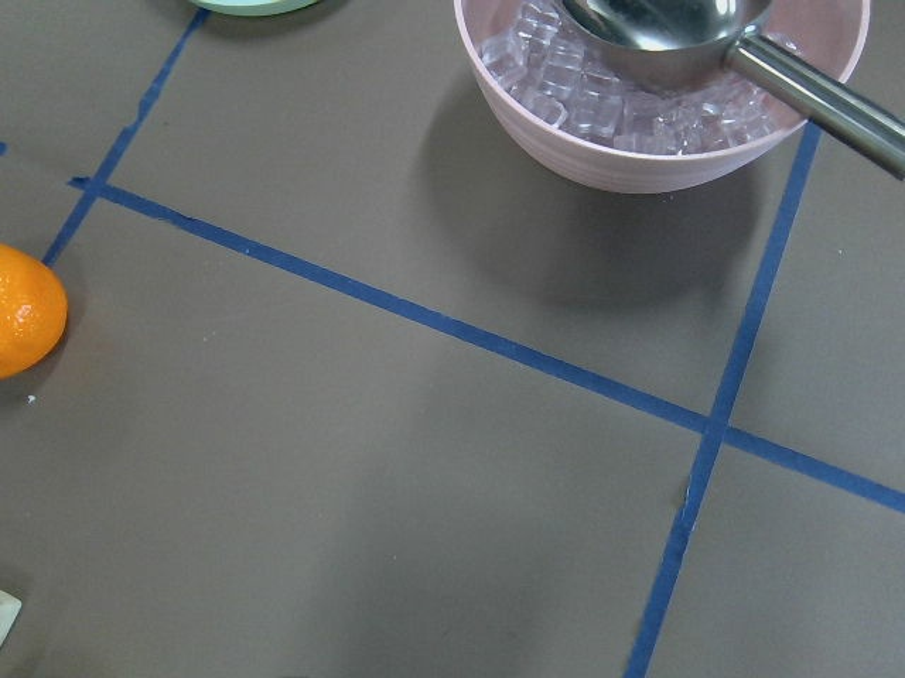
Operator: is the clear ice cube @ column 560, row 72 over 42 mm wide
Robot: no
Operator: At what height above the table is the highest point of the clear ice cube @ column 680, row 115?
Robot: It reaches 56 mm.
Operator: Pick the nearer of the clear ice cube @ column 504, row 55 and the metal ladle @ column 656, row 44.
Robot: That's the metal ladle.
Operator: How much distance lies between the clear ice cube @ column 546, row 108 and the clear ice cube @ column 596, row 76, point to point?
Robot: Roughly 33 mm in a straight line.
